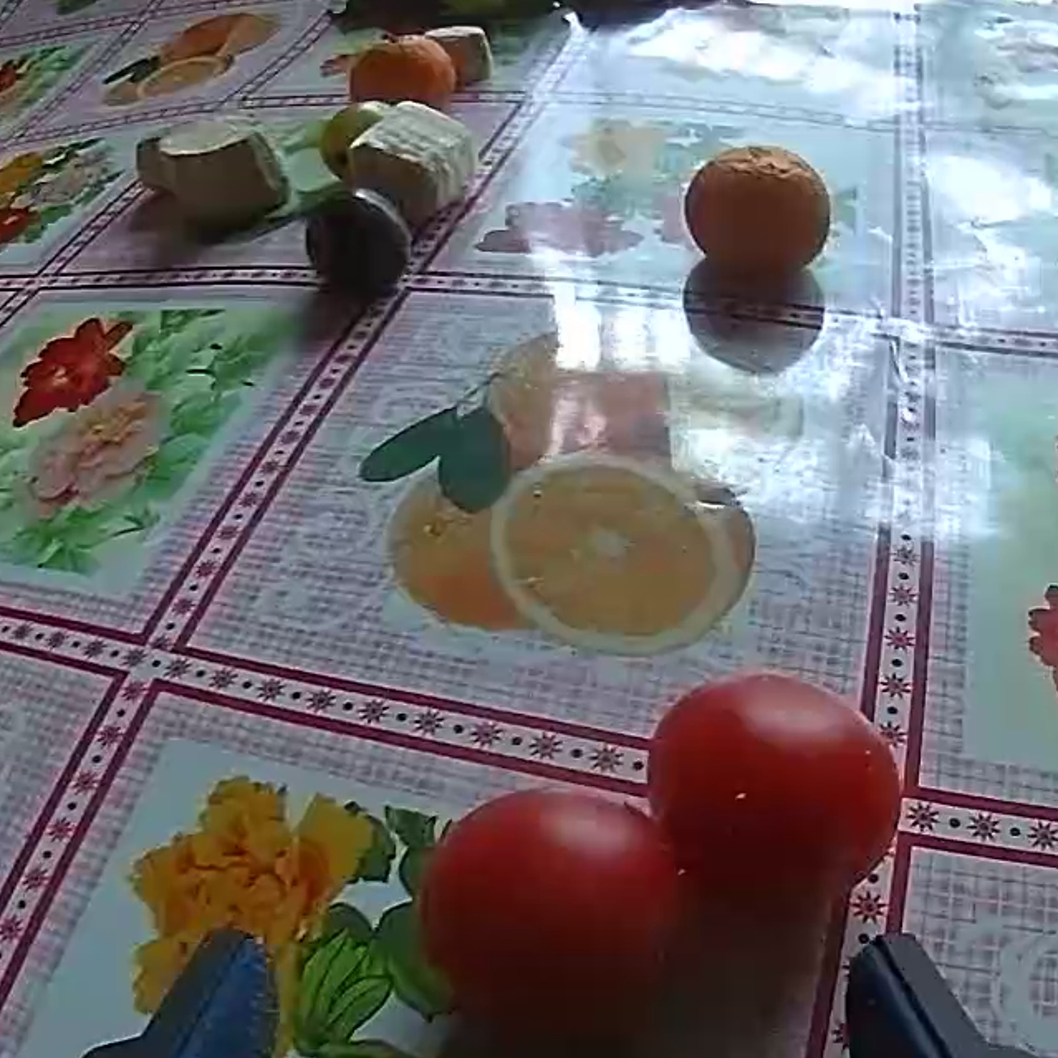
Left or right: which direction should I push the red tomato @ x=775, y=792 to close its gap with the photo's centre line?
left
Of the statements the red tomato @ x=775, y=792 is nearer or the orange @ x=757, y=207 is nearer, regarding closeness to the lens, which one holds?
the red tomato is nearer
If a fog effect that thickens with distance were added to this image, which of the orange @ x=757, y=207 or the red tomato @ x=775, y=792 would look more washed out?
the orange
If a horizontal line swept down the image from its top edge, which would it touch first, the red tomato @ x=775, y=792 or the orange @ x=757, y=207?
the orange
